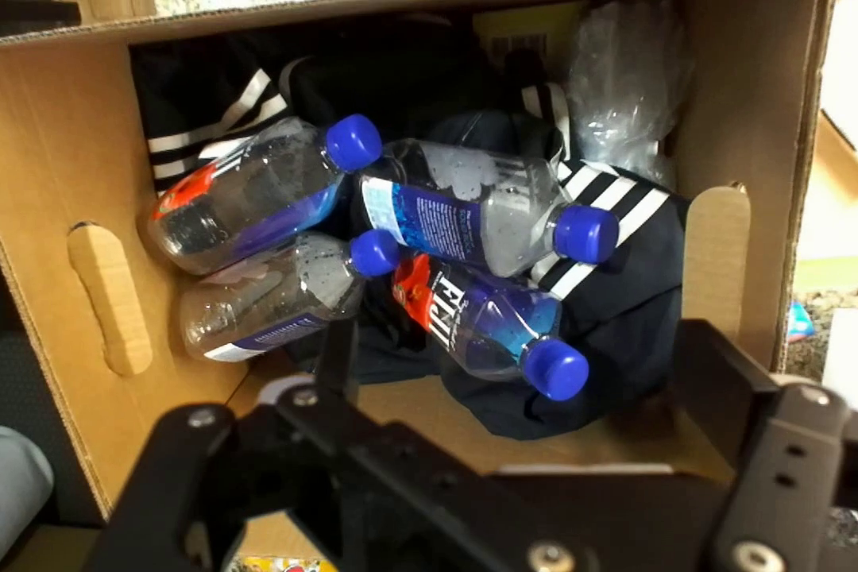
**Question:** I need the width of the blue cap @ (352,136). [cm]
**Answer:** roughly 3.3cm

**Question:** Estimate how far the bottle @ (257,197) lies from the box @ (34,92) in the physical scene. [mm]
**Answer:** Best guess: 133mm.

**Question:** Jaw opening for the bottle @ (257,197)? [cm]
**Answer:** Somewhere near 6.6cm.

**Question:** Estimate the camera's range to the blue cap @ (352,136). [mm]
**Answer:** 347mm, roughly.

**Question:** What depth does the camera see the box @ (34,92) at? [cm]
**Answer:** 33.0cm or so.

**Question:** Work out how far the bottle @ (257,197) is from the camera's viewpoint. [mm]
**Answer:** It's roughly 369mm from the lens.

